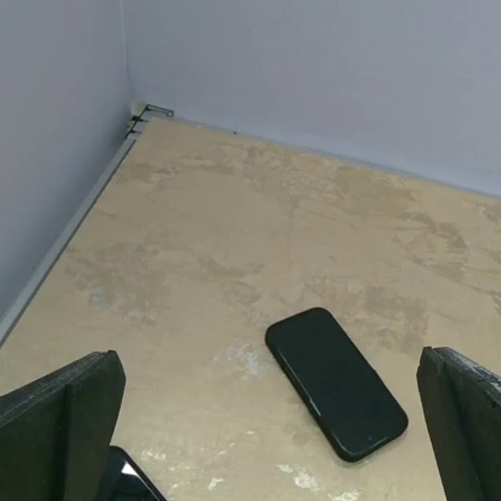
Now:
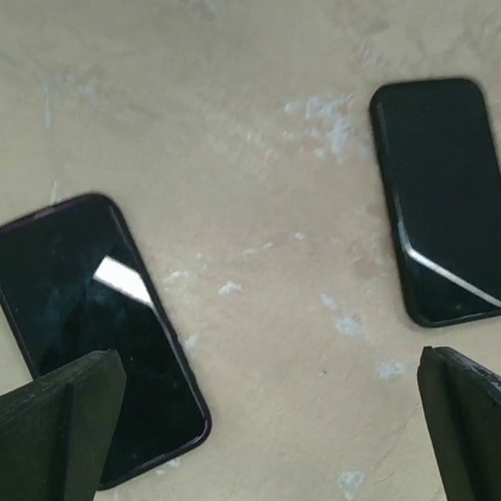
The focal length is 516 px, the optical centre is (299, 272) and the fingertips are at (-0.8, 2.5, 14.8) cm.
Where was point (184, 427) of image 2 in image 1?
out of view
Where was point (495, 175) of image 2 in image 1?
[358, 354]
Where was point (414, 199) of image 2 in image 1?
[313, 383]
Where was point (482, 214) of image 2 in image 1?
[359, 378]
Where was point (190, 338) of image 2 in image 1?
out of view
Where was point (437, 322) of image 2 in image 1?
[360, 452]
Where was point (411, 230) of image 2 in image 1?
[319, 402]
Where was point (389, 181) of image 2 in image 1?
[294, 379]
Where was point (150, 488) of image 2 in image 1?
out of view
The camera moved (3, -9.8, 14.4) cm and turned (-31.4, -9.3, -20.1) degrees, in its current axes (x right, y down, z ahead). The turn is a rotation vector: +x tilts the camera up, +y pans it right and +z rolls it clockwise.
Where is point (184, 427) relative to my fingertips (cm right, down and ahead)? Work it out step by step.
Match in image 1: out of view, so can't triangulate
Depth ≈ 27.7 cm
Right of the camera = (x − centre x) × depth ÷ focal length = (184 − 299) × 27.7 ÷ 516 = -6.2 cm
Down from the camera = (y − centre y) × depth ÷ focal length = (427 − 272) × 27.7 ÷ 516 = 8.3 cm
From the fingertips = (right, down, depth) − fingertips = (-6.2, 8.3, 27.7) − (-0.8, 2.5, 14.8) = (-5.4, 5.8, 12.9) cm
Between the fingers? no
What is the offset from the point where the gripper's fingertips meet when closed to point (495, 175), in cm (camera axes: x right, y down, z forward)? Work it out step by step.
Match in image 1: (358, 354)
Lens distortion: small
Corrected for the turn = (358, 354) rotated by (31.4, 9.3, 20.1) degrees = (469, 97)
Disparity in y = 97 − 175 = -78 px
Pixels from centre = 97 − 272 = -175 px
Depth = (focal length × move down − pixels from centre × move ahead) ÷ disparity = (516 × (-9.8) − (-175) × 14.4) ÷ (-78) = (-5056.8 − (-2520)) ÷ (-78) = -2536.8 ÷ (-78) = 32.5 cm
Right of the camera = (x − centre x) × depth ÷ focal length = (495 − 299) × 32.5 ÷ 516 = 12.3 cm
Down from the camera = (y − centre y) × depth ÷ focal length = (175 − 272) × 32.5 ÷ 516 = -6.1 cm
From the fingertips = (right, down, depth) − fingertips = (12.3, -6.1, 32.5) − (-0.8, 2.5, 14.8) = (13.1, -8.6, 17.7) cm
Between the fingers? no
